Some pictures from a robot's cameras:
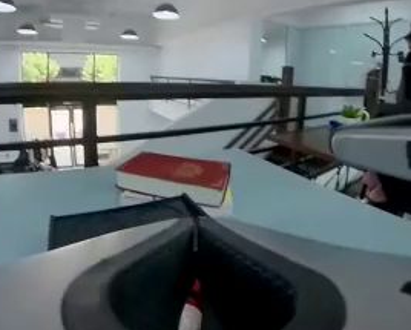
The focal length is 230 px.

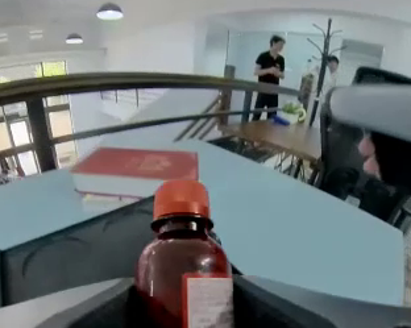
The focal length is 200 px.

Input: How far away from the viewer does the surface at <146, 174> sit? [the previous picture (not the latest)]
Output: about 60.1 centimetres
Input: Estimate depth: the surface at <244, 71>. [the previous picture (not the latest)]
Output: about 473.9 centimetres
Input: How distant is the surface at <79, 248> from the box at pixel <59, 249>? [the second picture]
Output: about 2.6 centimetres
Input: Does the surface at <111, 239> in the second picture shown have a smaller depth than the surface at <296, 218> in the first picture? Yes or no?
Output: yes
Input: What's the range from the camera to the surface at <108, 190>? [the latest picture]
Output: about 41.6 centimetres
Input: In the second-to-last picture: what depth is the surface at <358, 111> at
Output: about 162.3 centimetres
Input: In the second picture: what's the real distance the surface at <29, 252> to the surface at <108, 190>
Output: about 24.6 centimetres
